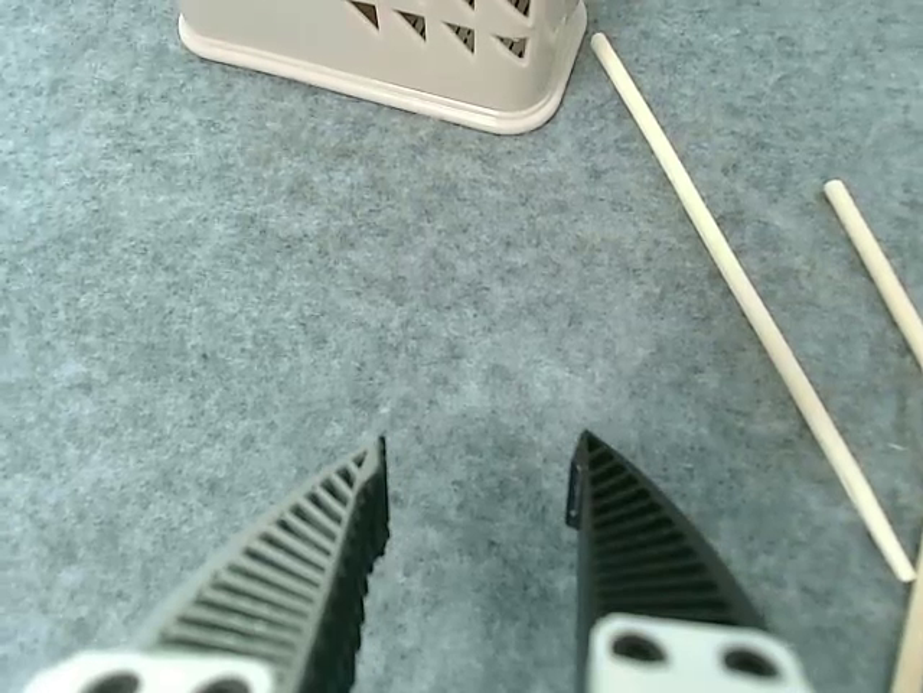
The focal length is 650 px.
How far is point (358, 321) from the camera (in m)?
0.204
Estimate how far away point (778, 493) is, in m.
0.180
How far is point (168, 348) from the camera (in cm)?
20.2
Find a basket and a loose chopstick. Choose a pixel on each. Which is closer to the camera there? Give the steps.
Basket: pixel (434, 80), depth: about 22.2 cm
Loose chopstick: pixel (749, 303), depth: about 20.0 cm
Depths: 20.0 < 22.2
Closer to the camera: loose chopstick
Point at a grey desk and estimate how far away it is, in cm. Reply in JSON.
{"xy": [218, 289], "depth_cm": 20.9}
